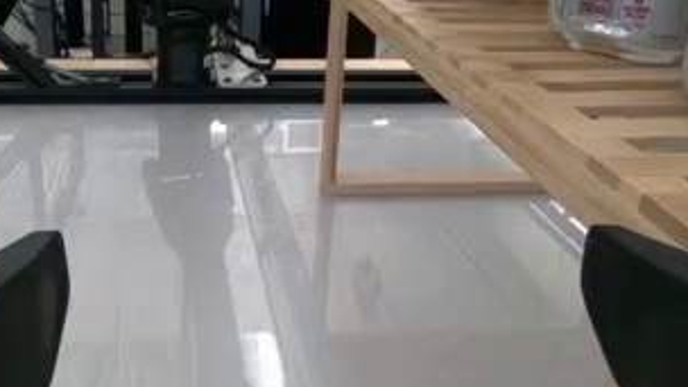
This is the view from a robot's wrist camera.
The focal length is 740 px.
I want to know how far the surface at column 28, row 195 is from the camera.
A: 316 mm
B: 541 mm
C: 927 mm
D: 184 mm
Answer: B
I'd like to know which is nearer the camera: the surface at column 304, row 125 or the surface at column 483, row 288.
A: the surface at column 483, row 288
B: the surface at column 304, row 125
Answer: A
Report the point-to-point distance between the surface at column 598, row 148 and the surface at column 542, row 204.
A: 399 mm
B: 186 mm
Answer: A
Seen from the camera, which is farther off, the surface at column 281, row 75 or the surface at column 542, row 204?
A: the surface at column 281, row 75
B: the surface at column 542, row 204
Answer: A
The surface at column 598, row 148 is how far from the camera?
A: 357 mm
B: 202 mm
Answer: B
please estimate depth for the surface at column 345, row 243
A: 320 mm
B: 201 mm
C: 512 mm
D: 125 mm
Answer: C
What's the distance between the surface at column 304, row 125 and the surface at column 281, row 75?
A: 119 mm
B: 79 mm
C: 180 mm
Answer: A
